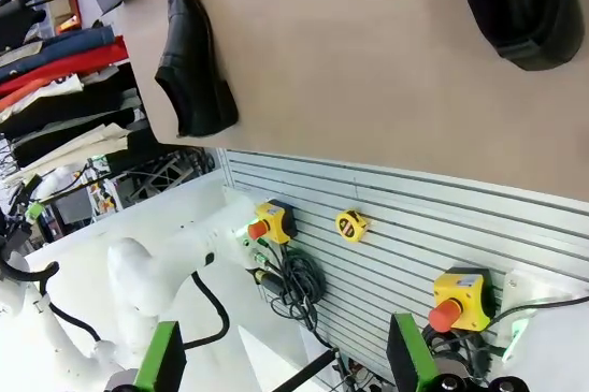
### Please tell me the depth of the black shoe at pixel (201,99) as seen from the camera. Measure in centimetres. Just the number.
58.1

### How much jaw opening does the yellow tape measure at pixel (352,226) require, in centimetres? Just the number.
6.3

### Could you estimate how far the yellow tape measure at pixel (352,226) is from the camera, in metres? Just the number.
0.714

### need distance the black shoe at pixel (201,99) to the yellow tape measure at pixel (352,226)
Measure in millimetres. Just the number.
351

